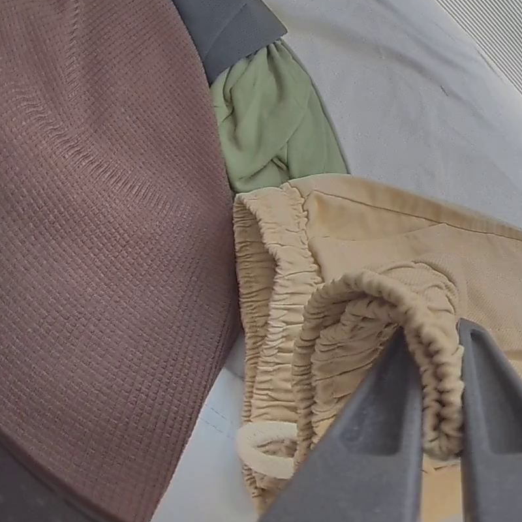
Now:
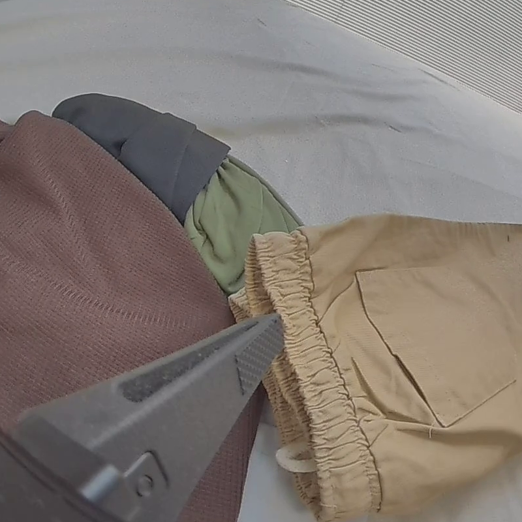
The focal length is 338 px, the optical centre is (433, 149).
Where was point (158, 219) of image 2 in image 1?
[184, 66]
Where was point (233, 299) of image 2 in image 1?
[241, 199]
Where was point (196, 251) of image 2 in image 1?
[214, 122]
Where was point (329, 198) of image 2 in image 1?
[369, 131]
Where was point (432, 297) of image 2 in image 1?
[454, 278]
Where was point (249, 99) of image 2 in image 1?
out of view
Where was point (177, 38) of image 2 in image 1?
out of view
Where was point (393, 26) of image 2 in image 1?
out of view
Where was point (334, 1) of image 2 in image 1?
out of view
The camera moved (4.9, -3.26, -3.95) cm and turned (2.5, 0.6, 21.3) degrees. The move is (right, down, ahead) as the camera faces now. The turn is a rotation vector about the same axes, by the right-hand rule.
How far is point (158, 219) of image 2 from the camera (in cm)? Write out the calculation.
In image 1: (184, 66)
Lens distortion: too large to triangulate
Depth by eye ≈ 17.7 cm
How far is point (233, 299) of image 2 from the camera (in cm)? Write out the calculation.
In image 1: (241, 199)
Lens distortion: too large to triangulate
Depth by eye ≈ 17.8 cm
